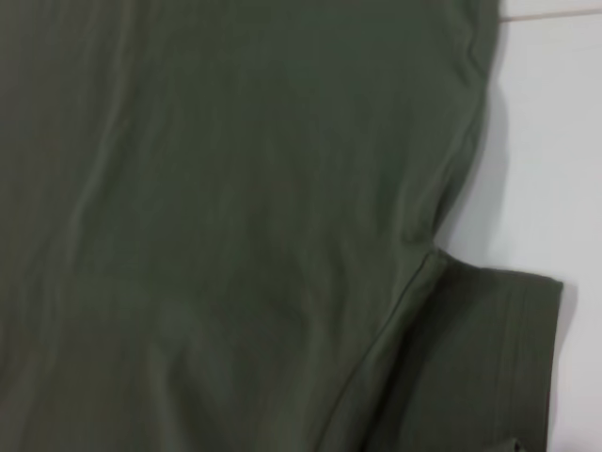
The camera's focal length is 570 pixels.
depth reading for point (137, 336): 31.8 cm
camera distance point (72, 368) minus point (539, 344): 8.0 cm
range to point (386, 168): 30.7 cm
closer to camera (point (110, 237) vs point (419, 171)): point (419, 171)
